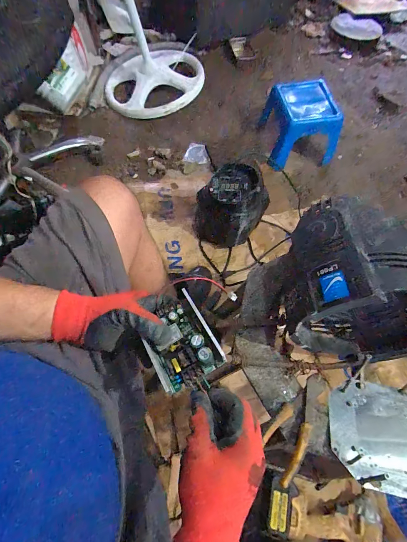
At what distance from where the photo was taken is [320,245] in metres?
0.515

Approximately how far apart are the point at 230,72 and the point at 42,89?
929mm

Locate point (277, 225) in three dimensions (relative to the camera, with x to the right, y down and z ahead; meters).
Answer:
(0.281, -0.173, 1.050)

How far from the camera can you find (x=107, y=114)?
125.3 cm

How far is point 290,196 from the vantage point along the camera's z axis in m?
1.203

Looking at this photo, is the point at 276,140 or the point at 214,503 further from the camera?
the point at 276,140

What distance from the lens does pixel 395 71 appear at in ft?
5.124

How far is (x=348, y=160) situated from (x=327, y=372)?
1116 mm

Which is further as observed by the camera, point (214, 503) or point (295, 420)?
point (295, 420)

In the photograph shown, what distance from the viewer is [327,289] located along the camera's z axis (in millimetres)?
350

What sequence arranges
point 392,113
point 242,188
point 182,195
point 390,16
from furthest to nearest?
point 390,16 → point 392,113 → point 182,195 → point 242,188

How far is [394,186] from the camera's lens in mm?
1185

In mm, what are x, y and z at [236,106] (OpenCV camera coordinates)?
(155, -781, 1308)

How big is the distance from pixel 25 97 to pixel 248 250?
110.4 centimetres

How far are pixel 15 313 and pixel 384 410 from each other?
21.81 inches

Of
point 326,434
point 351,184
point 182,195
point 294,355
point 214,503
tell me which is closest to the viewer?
point 214,503

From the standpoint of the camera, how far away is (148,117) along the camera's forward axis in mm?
1265

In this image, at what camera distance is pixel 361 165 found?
1.223m

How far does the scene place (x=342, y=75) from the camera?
153.4 centimetres

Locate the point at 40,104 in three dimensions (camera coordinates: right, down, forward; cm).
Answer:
(-68.3, -69.9, 115.4)

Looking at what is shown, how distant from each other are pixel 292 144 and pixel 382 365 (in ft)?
3.184

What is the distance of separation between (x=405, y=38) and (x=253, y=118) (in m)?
1.445

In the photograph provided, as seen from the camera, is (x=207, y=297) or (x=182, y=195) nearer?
(x=207, y=297)
